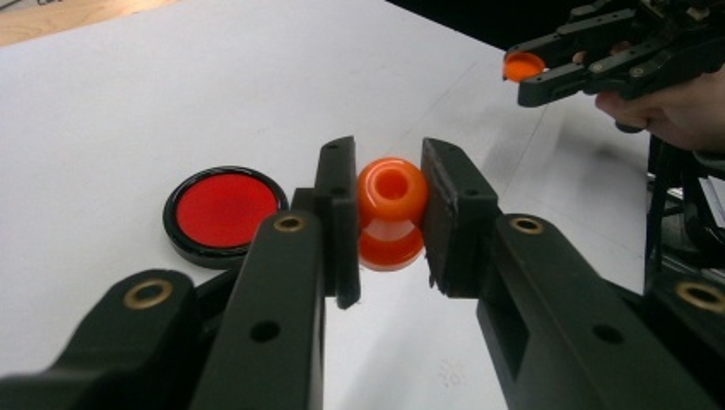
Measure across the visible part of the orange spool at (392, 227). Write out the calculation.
True span ≈ 3.2 cm
Edges: (392, 158), (392, 269)
Span in the image = 269 - 158 = 111 px
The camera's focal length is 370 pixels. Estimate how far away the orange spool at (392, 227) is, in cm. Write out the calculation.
Depth = focal length * true span / span in the image = 370 * 3.2 / 111 = 10.7 cm
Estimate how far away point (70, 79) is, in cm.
27.9
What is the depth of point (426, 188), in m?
0.103
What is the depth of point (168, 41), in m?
0.337
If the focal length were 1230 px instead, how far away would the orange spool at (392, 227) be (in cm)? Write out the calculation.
Depth = focal length * true span / span in the image = 1230 * 3.2 / 111 = 35.5 cm
